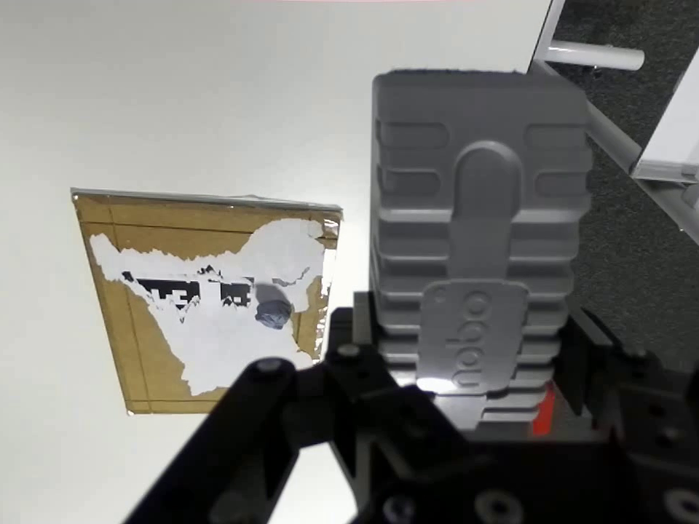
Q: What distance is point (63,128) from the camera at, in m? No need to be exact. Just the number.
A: 0.36
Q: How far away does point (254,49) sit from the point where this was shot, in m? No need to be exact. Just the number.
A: 0.34
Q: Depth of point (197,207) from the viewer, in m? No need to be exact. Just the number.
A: 0.41
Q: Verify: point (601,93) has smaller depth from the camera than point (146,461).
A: No
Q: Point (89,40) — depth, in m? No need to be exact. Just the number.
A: 0.33
